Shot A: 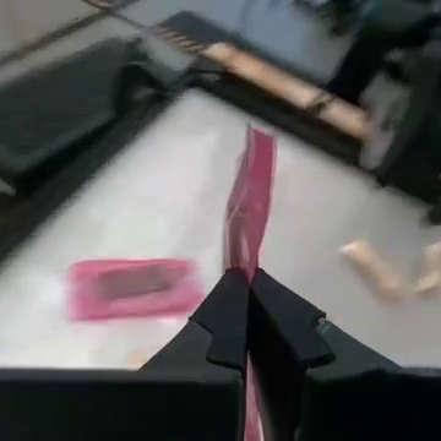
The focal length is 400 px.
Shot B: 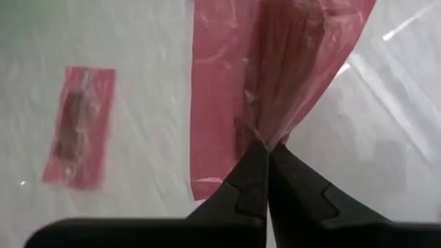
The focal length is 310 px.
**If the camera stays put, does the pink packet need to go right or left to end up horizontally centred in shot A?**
Right

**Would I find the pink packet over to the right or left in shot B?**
Left

